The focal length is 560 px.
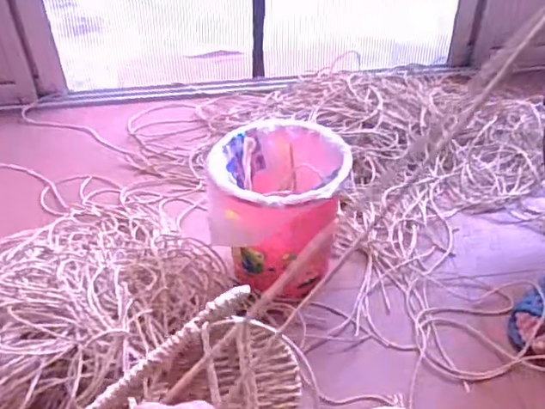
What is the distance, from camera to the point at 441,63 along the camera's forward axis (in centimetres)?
161.4

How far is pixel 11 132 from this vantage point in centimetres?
151.1

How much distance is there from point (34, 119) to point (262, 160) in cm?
82.7

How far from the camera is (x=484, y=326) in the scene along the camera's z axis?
0.985 m

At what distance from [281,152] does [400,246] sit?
31.2 cm

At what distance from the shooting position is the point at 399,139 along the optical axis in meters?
1.298

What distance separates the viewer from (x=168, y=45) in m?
2.351

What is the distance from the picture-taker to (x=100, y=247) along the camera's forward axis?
1.084 metres

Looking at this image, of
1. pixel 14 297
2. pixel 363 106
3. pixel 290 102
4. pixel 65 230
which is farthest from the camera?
pixel 290 102

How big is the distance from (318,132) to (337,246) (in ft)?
0.780

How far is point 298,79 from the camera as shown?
157.5cm

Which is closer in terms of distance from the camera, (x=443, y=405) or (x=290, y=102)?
(x=443, y=405)

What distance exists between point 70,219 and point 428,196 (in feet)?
2.491

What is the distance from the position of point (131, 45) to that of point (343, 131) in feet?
4.601

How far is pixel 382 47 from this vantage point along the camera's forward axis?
62.72 inches

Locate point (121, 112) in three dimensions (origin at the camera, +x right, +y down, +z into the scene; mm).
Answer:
(-415, -254, 1540)

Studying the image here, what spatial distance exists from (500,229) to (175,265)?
0.668 meters

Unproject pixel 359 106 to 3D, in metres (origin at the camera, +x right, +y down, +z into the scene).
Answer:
(0.207, -0.231, 1.326)

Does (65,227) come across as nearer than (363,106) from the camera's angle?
Yes

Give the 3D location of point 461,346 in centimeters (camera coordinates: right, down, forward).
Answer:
(32.3, 24.3, 95.7)

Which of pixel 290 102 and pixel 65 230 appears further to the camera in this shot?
pixel 290 102

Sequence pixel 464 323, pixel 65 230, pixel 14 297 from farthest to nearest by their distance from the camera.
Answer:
pixel 65 230 → pixel 464 323 → pixel 14 297

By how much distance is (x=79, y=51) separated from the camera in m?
2.396
